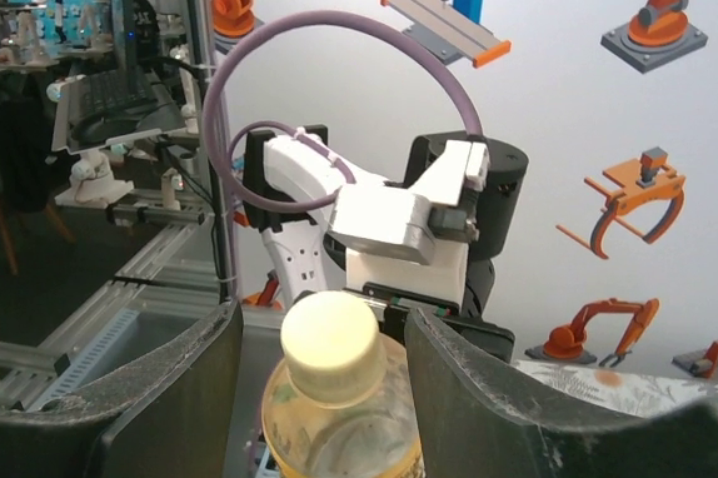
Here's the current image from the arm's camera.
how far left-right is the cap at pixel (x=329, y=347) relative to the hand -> 0.002 meters right
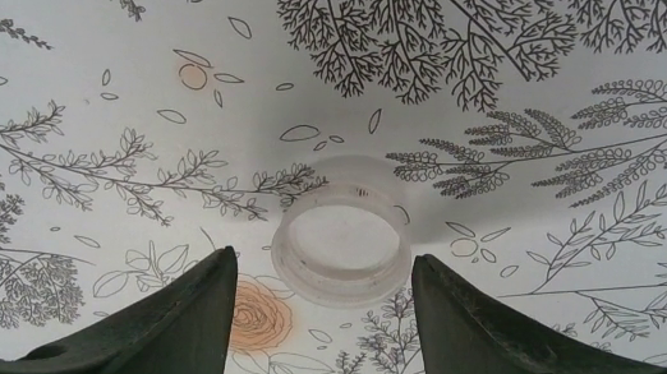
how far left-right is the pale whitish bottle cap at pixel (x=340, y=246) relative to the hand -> 0.005 meters right
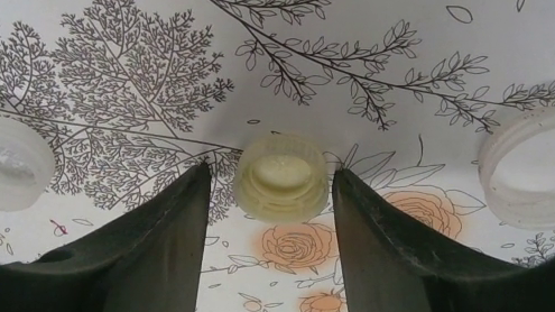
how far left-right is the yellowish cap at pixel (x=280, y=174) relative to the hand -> 0.003 meters right
